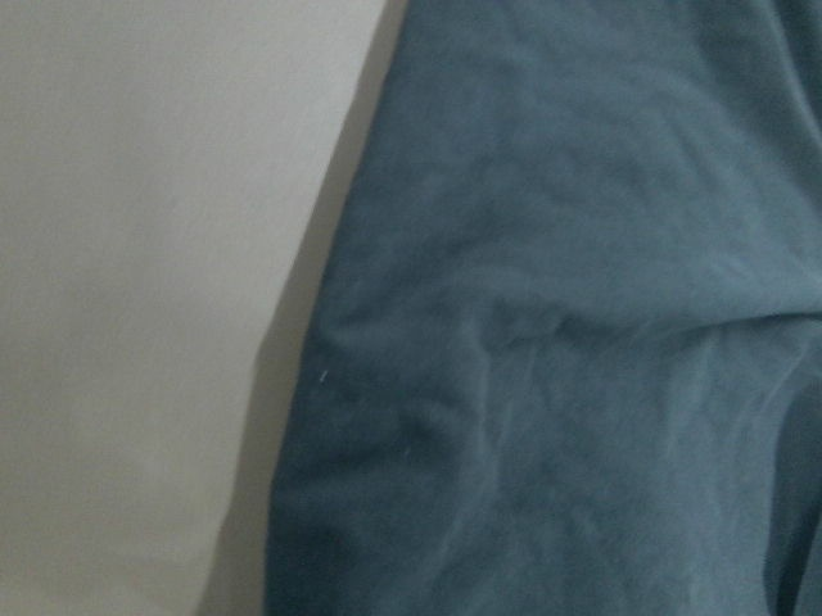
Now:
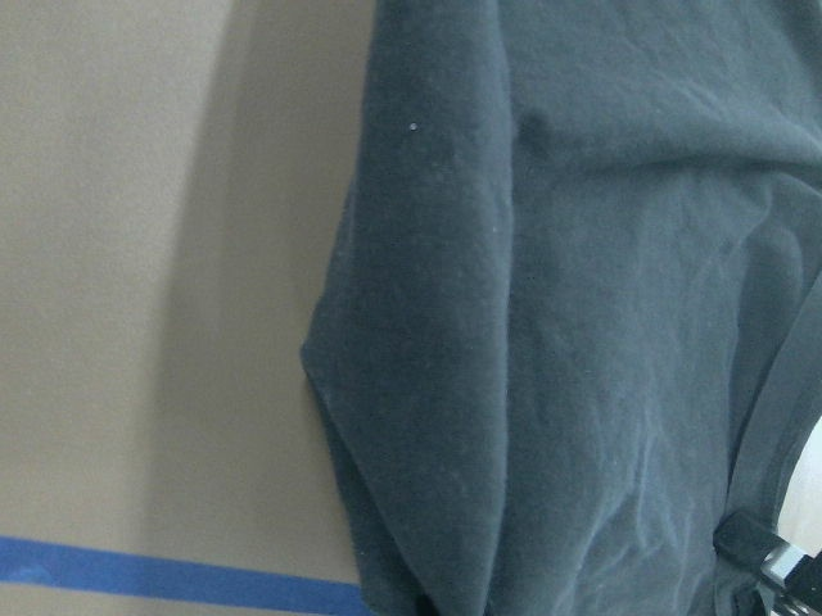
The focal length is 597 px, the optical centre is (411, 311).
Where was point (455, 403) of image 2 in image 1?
out of view
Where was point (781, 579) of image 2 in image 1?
out of view
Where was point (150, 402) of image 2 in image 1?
out of view
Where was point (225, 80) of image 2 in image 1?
[280, 345]
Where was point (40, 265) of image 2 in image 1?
[107, 560]
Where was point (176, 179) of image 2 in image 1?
[235, 449]
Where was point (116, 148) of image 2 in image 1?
[179, 432]
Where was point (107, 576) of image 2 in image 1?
out of view
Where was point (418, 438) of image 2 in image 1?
out of view
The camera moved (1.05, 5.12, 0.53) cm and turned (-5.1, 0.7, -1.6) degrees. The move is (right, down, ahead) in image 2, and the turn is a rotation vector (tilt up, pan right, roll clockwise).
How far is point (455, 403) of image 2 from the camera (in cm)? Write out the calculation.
In image 1: out of view, so can't triangulate
Depth by eye ≈ 15.3 cm
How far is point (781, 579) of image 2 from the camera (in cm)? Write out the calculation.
In image 1: out of view, so can't triangulate
Depth by eye ≈ 28.0 cm
